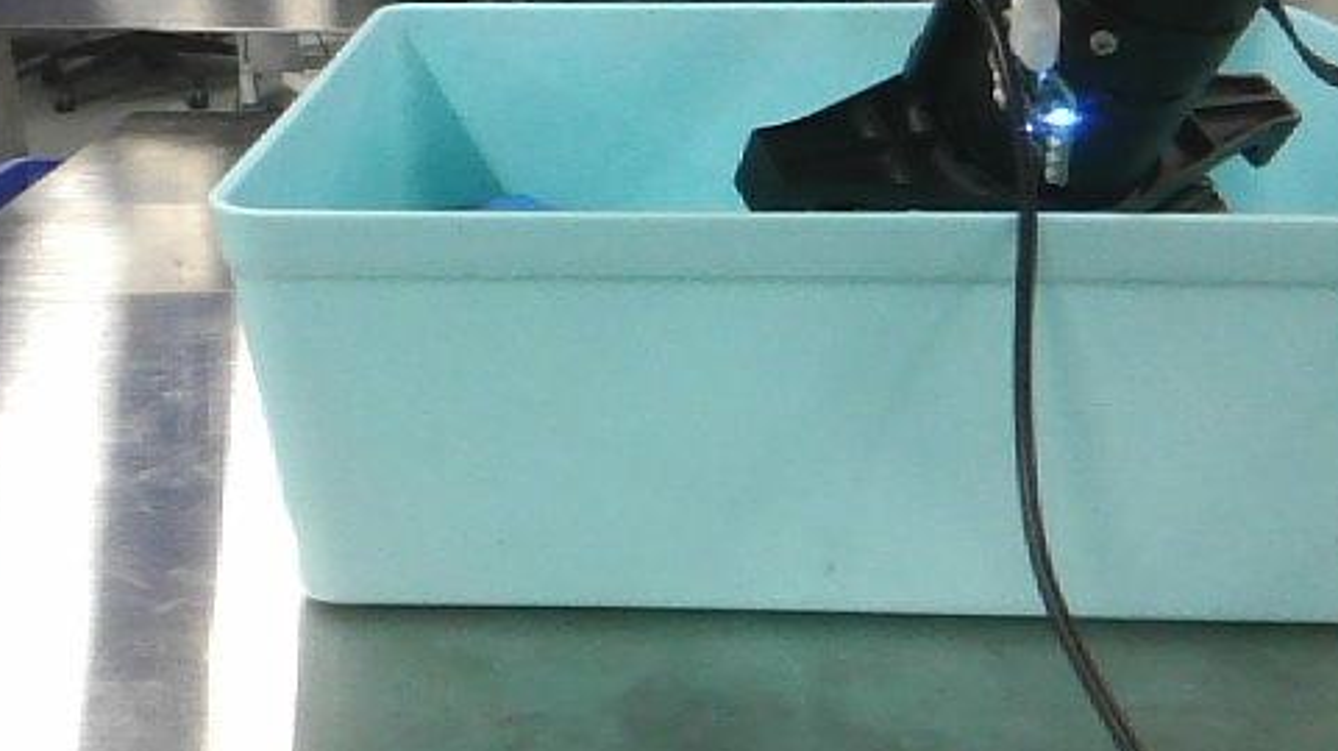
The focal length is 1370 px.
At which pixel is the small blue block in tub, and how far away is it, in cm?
(504, 198), 51.4 cm
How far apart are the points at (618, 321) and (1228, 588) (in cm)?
15.2
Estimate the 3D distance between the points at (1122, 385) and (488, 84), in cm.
28.0
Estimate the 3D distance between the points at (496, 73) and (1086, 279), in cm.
27.4
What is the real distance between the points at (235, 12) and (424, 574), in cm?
49.5
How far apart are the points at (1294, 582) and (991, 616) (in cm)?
6.6
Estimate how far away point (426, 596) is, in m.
0.317
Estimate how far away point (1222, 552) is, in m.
0.304
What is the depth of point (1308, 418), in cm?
29.1
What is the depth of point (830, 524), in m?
0.305
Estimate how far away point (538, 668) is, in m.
0.324
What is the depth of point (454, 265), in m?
0.280
